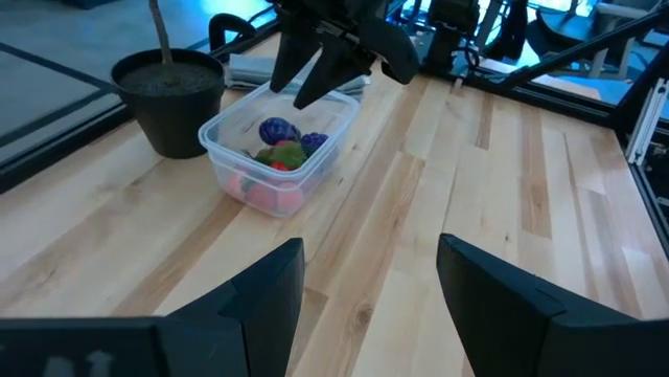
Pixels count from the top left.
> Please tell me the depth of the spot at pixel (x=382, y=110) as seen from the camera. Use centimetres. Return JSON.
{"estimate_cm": 58.2}
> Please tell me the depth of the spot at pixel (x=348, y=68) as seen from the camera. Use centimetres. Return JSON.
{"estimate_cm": 32.7}
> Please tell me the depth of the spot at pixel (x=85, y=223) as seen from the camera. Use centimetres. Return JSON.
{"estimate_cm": 34.3}
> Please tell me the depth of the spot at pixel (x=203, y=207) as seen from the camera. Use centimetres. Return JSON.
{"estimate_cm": 37.9}
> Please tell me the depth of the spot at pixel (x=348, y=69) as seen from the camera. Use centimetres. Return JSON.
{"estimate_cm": 32.8}
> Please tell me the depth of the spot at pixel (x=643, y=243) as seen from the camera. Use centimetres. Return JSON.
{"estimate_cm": 43.7}
